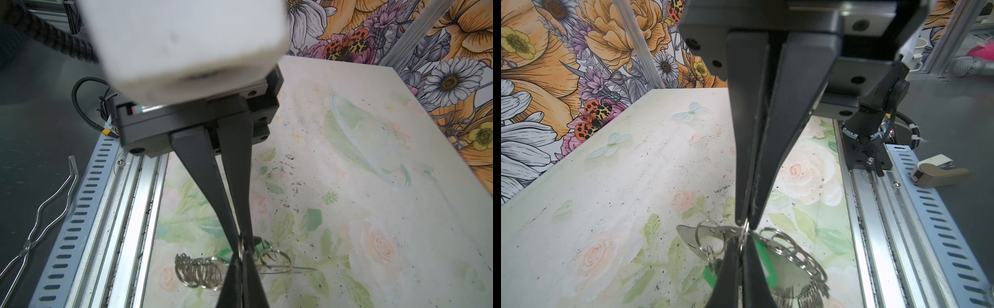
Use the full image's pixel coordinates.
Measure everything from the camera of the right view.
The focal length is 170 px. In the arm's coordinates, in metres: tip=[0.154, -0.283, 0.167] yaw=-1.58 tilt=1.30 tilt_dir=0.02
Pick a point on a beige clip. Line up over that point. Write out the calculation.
Beige clip: pixel (938, 173)
Spot straight below the gripper: (761, 303)
Offset right in the image: about 0.287 m
Offset up in the image: about 0.134 m
Image right, in the arm's axes = (cos(yaw), sin(yaw)) = (cos(-1.58), sin(-1.58)) = (-0.009, -1.000)
Image up, in the arm's axes = (-sin(yaw), cos(yaw)) = (1.000, -0.009)
Move = offset right * image right + offset up * image up = 0.287 * (-0.009, -1.000) + 0.134 * (1.000, -0.009) = (0.131, -0.288) m
Target = tip + move = (0.154, -0.283) + (0.131, -0.288) = (0.285, -0.571) m
Distance to move = sqrt(0.131^2 + (-0.288)^2) = 0.316 m
Lined up before moving (within 0.02 m)? 0.316 >= 0.02, so no
